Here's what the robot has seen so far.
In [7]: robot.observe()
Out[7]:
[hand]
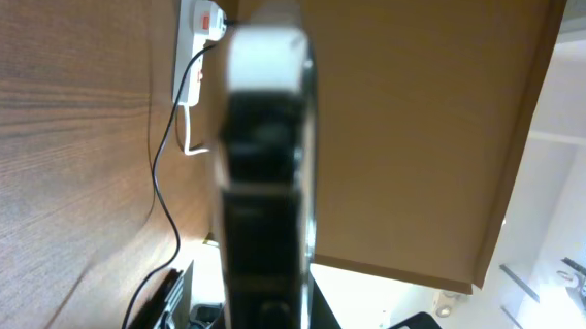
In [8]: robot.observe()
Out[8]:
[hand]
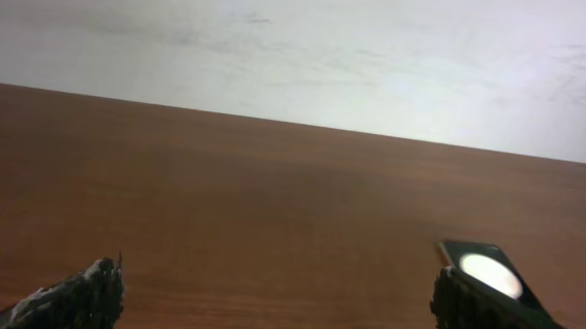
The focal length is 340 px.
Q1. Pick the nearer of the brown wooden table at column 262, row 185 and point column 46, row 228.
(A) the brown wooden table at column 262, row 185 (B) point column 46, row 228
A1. B

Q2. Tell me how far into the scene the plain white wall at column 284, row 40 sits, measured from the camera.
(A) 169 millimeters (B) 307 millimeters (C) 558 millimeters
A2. C

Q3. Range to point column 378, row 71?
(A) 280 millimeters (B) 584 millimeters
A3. B

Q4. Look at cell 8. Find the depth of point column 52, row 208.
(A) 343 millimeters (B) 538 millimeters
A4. A

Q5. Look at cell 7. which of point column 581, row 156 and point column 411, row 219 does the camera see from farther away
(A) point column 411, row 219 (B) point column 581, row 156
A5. B

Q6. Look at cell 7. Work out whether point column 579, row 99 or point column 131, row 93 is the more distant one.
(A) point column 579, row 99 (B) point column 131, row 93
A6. A

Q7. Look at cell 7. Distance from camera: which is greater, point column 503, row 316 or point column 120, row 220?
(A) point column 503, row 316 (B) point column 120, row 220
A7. A

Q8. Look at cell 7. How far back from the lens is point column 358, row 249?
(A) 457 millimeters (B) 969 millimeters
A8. B

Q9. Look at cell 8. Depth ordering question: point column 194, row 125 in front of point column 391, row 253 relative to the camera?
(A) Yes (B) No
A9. B

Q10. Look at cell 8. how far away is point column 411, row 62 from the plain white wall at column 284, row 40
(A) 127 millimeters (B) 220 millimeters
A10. B

